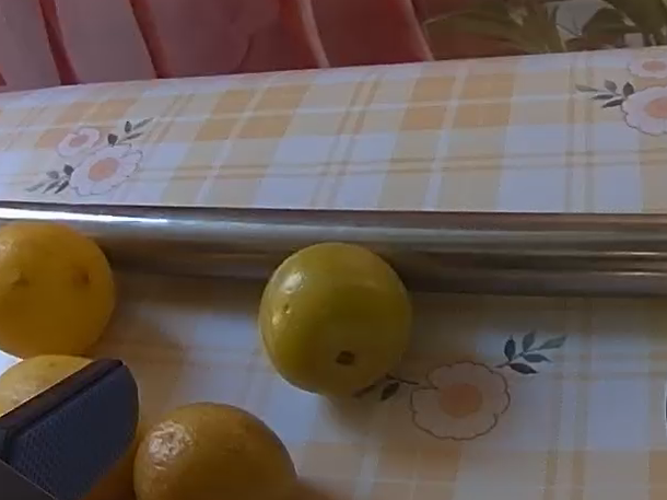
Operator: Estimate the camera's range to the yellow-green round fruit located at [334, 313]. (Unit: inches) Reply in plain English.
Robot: The z-distance from the camera to the yellow-green round fruit located at [334, 313] is 9.5 in.
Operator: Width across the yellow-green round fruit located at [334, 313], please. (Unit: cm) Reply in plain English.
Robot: In reality, the yellow-green round fruit located at [334, 313] is 4.7 cm wide.
